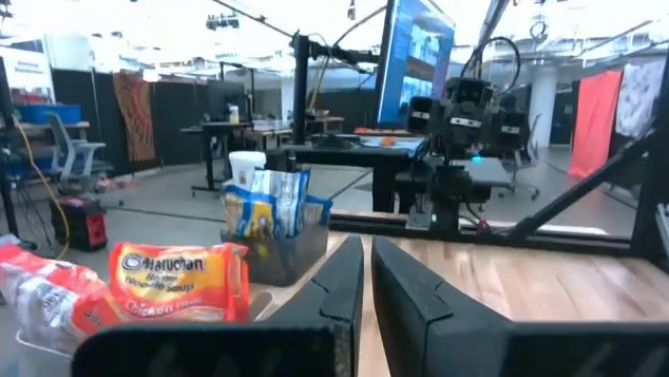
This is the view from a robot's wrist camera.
<question>Given the spot at (567, 102) and the spot at (409, 308), return the one farther from the camera.</question>
<answer>spot at (567, 102)</answer>
<question>Which is at less depth: the spot at (605, 306) or the spot at (73, 323)?</question>
<answer>spot at (73, 323)</answer>
<question>For this image, determine the depth of the spot at (413, 41). Give it in meters. Round it. Leave out the unit.</question>
<answer>1.08</answer>
<question>Give me the range from the camera to the spot at (381, 222). Give it in meters. Round it. Leave out the unit.</question>
<answer>0.80</answer>
<question>Based on this photo, what's the distance between the spot at (73, 323) and the spot at (605, 306)? Give it in meters. Round it. Leave out the unit.</question>
<answer>0.61</answer>
<question>How far from the camera would you say the spot at (355, 194) is? Give it in meters. Round it. Leave out the unit.</question>
<answer>4.49</answer>
<question>The spot at (355, 194) to the spot at (567, 102), how far? Give it in meters. Round it. Leave out the unit.</question>
<answer>3.17</answer>
